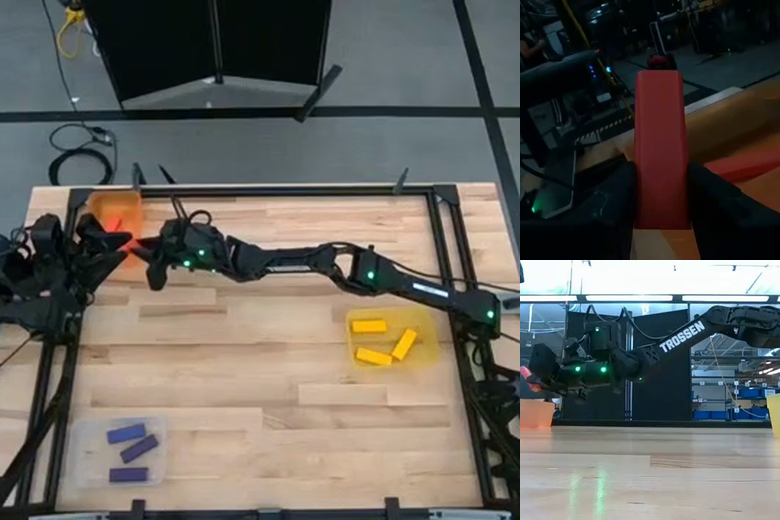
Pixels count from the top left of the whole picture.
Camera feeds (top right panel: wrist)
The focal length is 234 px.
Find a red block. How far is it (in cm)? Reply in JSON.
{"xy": [660, 137], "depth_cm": 9.9}
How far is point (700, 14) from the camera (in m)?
4.208
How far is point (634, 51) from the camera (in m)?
5.032
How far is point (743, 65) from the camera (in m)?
3.177
